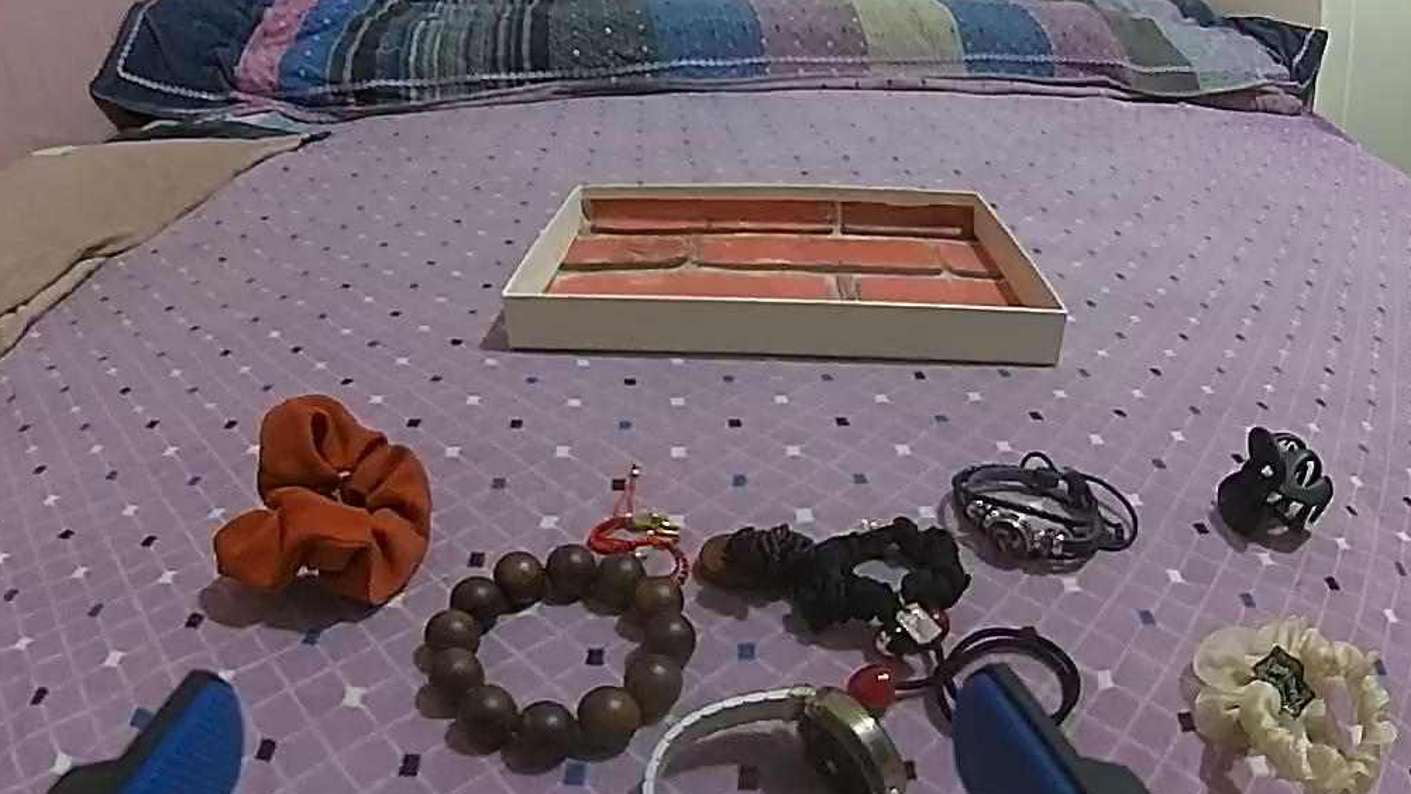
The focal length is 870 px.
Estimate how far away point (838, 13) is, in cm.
123.3
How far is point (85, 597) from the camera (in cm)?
33.2
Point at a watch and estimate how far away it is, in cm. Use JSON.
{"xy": [845, 741], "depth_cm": 22.9}
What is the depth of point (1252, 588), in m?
0.28
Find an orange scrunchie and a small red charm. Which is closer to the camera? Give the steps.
Orange scrunchie: pixel (344, 525), depth ≈ 30.6 cm
Small red charm: pixel (884, 672), depth ≈ 27.1 cm
Comparison: 27.1 < 30.6
Closer: small red charm
